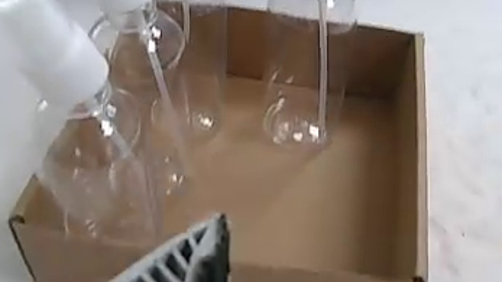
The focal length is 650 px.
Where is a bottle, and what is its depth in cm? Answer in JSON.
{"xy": [313, 0], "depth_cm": 29.9}
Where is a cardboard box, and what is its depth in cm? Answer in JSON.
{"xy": [329, 224], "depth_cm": 32.3}
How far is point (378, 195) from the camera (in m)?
0.338
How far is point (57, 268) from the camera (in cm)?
28.5
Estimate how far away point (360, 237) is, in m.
0.318
